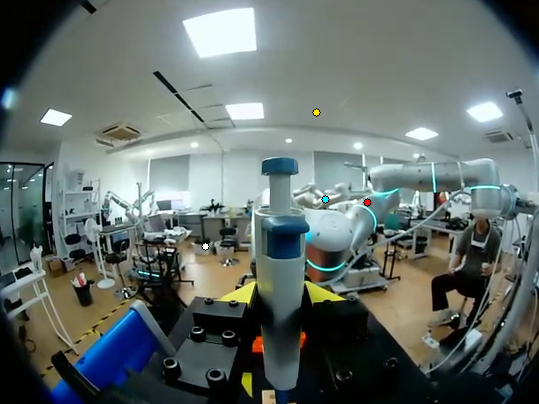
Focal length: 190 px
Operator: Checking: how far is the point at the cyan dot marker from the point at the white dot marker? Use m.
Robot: Best guess: 2.70m.
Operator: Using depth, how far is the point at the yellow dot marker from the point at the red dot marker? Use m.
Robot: About 2.92m.
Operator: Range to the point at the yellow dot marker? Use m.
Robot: Maybe 2.94m.
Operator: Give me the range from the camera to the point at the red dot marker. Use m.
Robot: 0.53m, roughly.
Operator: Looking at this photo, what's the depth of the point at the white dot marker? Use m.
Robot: Roughly 3.52m.
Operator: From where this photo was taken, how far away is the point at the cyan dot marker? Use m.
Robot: Estimated at 1.72m.
